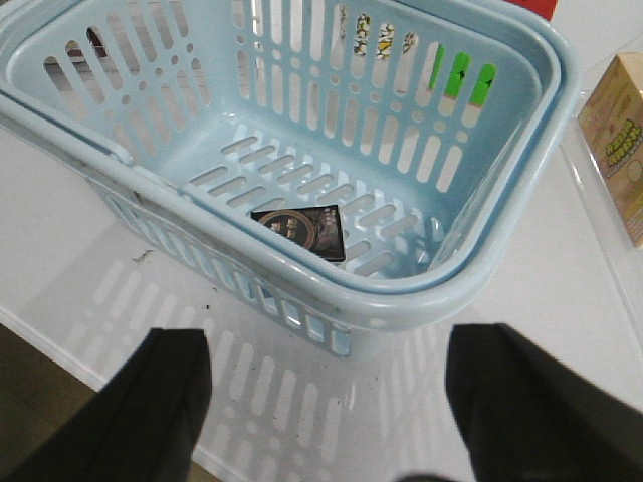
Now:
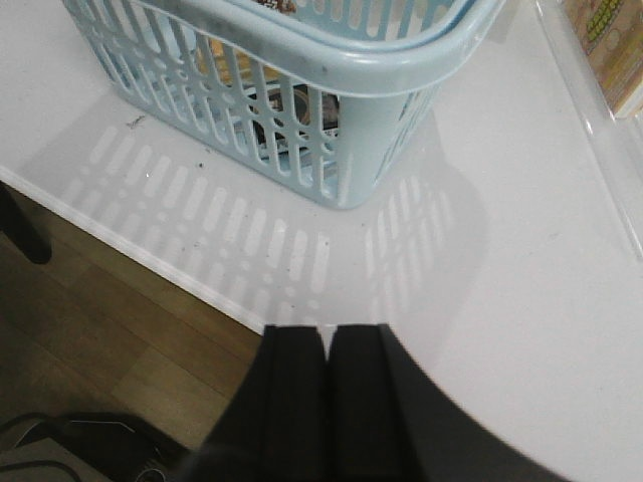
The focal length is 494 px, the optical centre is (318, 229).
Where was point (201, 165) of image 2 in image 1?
[208, 306]
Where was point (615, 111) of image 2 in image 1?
[638, 244]
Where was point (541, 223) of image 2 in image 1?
hidden
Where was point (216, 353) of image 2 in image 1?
hidden
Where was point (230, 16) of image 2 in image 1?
[238, 245]
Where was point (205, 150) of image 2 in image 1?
[212, 288]
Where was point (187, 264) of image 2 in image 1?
hidden
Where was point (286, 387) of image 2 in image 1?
on the gripper
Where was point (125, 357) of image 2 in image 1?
hidden
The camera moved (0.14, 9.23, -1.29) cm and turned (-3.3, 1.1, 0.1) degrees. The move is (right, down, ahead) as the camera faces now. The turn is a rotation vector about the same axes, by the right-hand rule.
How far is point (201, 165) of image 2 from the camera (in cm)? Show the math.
In image 1: (208, 306)
Lens distortion: small
Corrected for the turn = (208, 306) rotated by (3.3, -1.1, -0.1) degrees = (199, 278)
Shift in y = 278 - 165 = 113 px
Pixels from centre = 278 - 229 = 49 px
Depth = (focal length · move down - pixels from centre · move ahead) / shift = (494 · 9.23 - 49 · (-1.29)) / 113 = (4559.62 - (-63.21)) / 113 = 4622.83 / 113 = 40.9 cm
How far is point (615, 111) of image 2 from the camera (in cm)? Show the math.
In image 1: (638, 244)
Lens distortion: small
Corrected for the turn = (638, 244) rotated by (3.3, -1.1, -0.1) degrees = (625, 215)
Shift in y = 215 - 111 = 104 px
Pixels from centre = 215 - 229 = -14 px
Depth = (focal length · move down - pixels from centre · move ahead) / shift = (494 · 9.23 - (-14) · (-1.29)) / 104 = (4559.62 - 18.06) / 104 = 4541.56 / 104 = 43.7 cm
